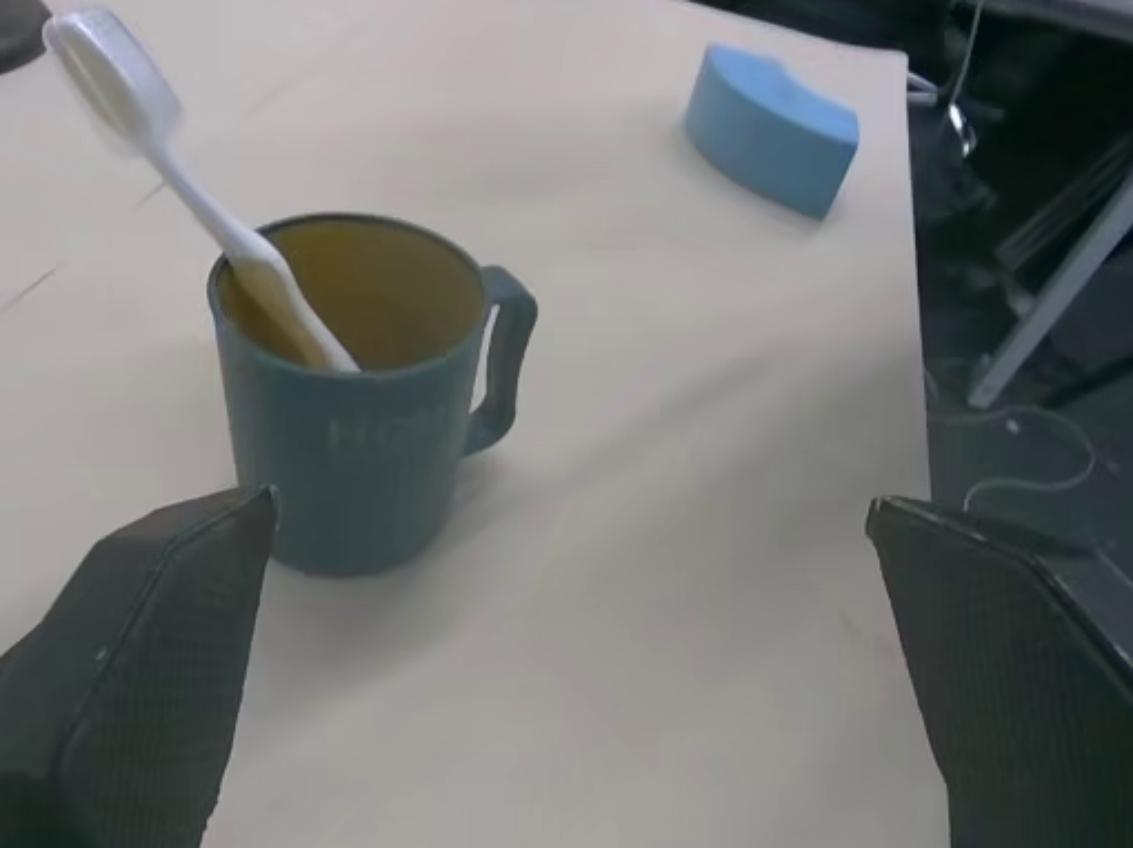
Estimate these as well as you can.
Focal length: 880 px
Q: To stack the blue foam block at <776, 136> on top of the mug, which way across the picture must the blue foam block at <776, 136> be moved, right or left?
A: left
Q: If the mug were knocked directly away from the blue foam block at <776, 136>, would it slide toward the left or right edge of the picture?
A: left
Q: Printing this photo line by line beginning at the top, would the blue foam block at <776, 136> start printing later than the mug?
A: no
